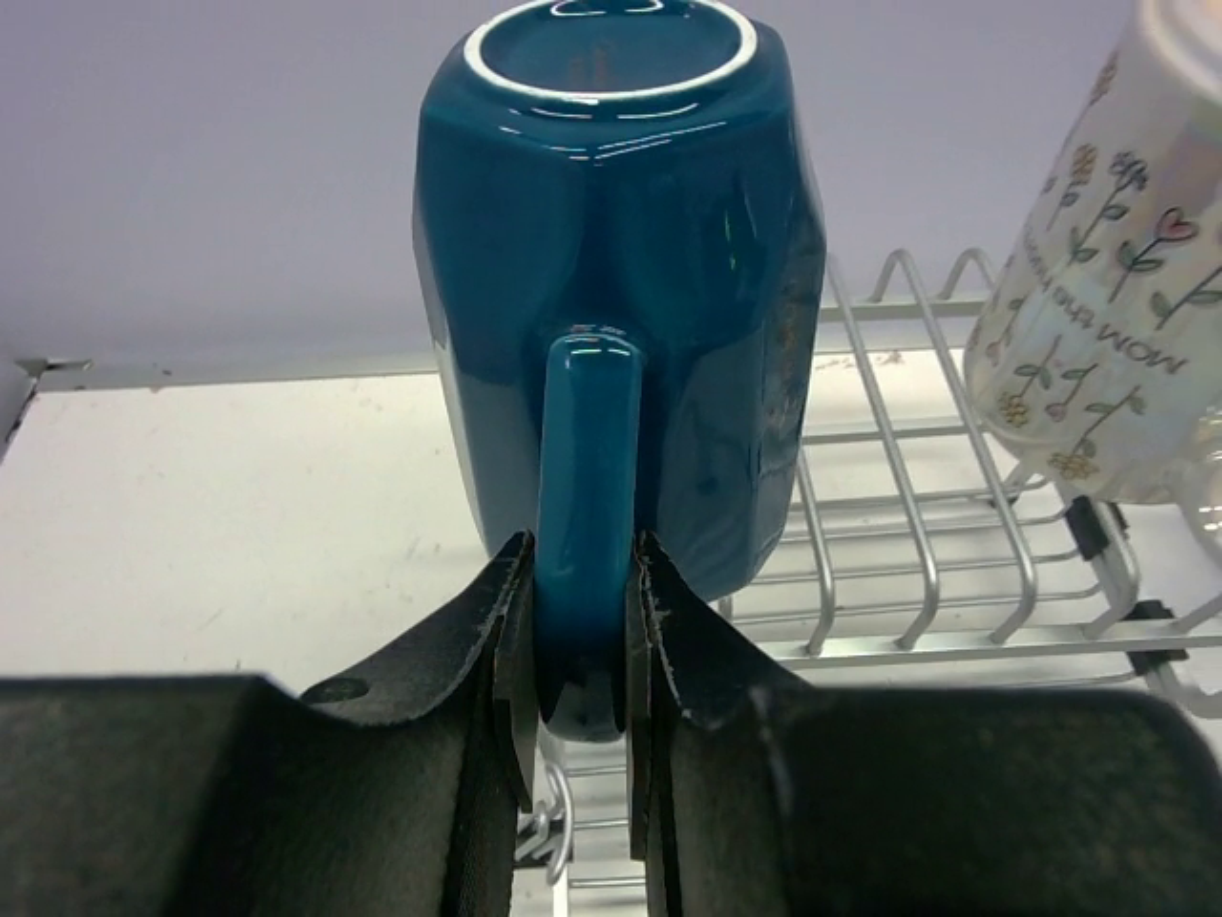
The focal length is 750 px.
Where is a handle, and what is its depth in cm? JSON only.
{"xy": [592, 390], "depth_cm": 11.3}
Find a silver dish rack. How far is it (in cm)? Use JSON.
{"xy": [951, 553], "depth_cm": 48.1}
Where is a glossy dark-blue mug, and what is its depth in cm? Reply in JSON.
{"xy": [621, 247], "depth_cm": 11.3}
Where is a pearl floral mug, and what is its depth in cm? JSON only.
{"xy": [1093, 362], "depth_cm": 18.8}
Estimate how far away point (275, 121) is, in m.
0.43
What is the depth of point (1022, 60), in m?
0.43
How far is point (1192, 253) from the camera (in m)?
0.16
